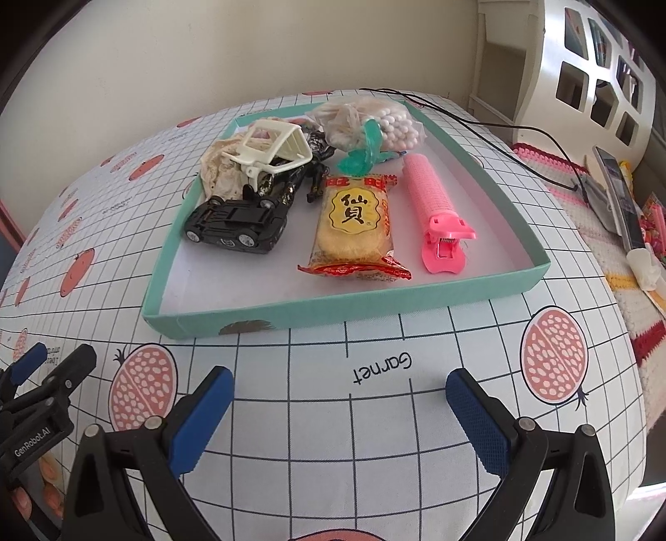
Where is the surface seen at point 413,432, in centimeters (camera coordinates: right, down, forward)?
(3.4, 6.3, 10.1)

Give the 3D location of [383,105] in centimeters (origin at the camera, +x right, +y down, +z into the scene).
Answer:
(3.1, -13.1, 14.0)

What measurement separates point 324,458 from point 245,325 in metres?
0.07

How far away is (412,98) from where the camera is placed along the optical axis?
35.6 cm

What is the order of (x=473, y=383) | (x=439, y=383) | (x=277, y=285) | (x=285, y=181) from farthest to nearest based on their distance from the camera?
1. (x=285, y=181)
2. (x=277, y=285)
3. (x=439, y=383)
4. (x=473, y=383)

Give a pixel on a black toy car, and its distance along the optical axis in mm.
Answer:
[237,222], 141 mm

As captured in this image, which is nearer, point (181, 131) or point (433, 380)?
point (433, 380)

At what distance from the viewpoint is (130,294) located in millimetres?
153

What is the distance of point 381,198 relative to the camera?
0.15 m

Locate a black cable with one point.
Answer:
(499, 125)

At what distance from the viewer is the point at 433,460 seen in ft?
0.30

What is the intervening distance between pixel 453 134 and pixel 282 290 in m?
0.30

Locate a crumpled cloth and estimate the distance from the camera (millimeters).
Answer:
(220, 171), 184 millimeters

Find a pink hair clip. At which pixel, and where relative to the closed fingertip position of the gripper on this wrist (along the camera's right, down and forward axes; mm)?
(437, 207), offset (58, -87, 9)

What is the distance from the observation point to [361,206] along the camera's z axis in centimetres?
13.9

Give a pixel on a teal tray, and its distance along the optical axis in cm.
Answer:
[341, 310], 11.8 cm

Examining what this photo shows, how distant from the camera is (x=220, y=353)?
126 millimetres

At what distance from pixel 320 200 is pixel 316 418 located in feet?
0.49

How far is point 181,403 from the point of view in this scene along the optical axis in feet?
0.24

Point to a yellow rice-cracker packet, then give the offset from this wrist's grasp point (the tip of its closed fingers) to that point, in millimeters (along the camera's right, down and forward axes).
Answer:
[354, 224], offset (8, -73, 1)

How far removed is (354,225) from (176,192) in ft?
0.72

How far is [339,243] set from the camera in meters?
0.13

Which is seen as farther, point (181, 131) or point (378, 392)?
point (181, 131)
